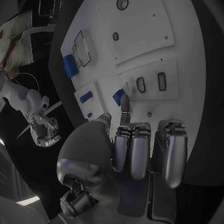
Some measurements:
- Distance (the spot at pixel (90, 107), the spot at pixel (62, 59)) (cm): 24.1
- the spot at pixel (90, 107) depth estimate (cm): 26.8
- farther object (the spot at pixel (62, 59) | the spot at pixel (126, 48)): spot at pixel (62, 59)
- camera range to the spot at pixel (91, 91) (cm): 22.2
